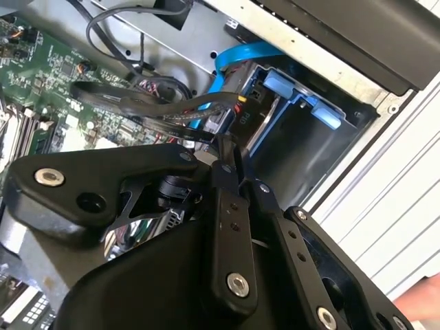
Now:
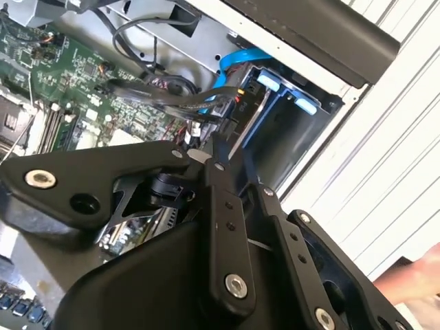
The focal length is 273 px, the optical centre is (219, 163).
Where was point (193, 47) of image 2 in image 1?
[183, 43]
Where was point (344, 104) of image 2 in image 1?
[378, 116]
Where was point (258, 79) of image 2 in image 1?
[265, 82]
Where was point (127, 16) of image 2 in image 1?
[102, 5]
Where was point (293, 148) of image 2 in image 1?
[306, 166]
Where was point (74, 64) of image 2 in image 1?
[50, 64]
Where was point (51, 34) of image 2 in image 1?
[21, 28]
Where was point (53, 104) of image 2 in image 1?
[27, 110]
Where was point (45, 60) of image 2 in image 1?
[16, 58]
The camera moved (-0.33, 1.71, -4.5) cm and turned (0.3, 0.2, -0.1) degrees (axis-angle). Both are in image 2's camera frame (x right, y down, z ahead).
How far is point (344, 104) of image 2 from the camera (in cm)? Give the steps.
In image 1: (378, 116)
Lens distortion: small
With the camera's turn undone = (378, 116) rotated by (-0.3, -0.2, 0.1) degrees = (377, 118)
Disparity in x = 377 - 344 = 33 px
Pixels from centre = 377 - 219 = 158 px
Depth = (focal length * move right - pixels from centre * move ahead) / disparity = (273 * (-0.33) - 158 * (-4.5)) / 33 = (-90.09 - (-711)) / 33 = 620.91 / 33 = 18.8 cm
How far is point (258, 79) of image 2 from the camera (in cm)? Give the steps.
In image 1: (265, 82)
Lens distortion: small
With the camera's turn undone = (265, 82) rotated by (-0.3, -0.2, 0.1) degrees = (264, 84)
Disparity in x = 264 - 258 = 6 px, too small to triangulate
Depth: about 19.4 cm
